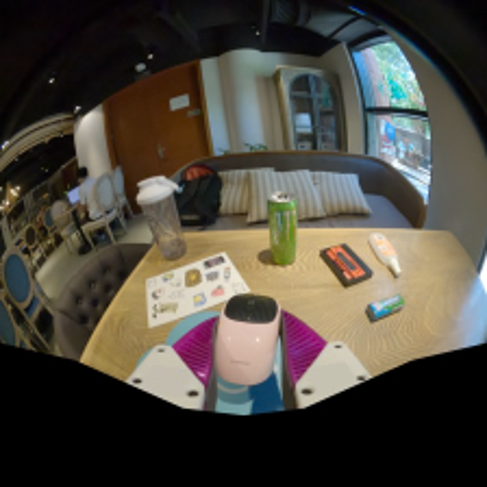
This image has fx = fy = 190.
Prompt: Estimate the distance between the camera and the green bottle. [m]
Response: 0.339

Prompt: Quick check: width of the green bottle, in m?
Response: 0.051

